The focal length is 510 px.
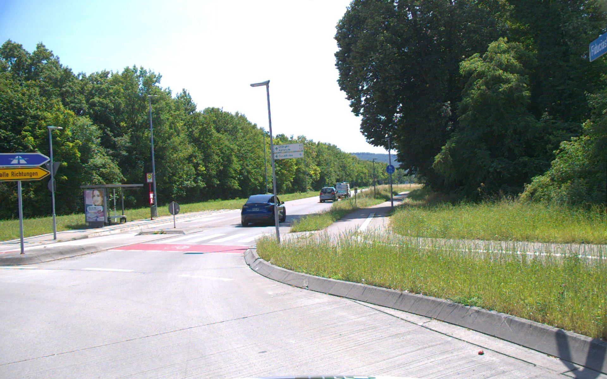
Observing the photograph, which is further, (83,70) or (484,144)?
(83,70)

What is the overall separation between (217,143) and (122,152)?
25.9 meters

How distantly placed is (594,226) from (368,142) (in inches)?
1021

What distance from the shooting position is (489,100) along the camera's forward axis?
26541mm

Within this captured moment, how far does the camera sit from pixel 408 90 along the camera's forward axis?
3835 centimetres

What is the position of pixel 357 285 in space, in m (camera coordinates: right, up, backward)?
(0.71, -1.38, -7.50)

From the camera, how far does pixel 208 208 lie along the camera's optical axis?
4722cm

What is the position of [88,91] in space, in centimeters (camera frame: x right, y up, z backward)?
(-2236, 922, -5179)

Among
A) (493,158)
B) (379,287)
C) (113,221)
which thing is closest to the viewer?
(379,287)

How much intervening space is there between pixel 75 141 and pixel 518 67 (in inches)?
1332

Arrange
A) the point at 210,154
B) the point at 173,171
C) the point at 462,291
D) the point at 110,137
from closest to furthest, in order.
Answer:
the point at 462,291 < the point at 110,137 < the point at 173,171 < the point at 210,154

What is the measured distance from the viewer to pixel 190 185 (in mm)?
68289

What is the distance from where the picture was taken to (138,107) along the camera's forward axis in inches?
2331

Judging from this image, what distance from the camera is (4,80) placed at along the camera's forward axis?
4340 centimetres

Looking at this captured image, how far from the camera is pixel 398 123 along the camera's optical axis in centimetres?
4263

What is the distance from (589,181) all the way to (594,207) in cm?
400

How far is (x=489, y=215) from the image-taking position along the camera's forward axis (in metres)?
15.7

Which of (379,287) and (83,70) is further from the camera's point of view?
(83,70)

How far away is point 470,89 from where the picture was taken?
1131 inches

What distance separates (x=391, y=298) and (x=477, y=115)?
2294cm

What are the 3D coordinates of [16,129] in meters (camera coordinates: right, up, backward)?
(-27.61, 5.15, -48.32)

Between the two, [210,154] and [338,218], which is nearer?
[338,218]

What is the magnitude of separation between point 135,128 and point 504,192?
4352 cm
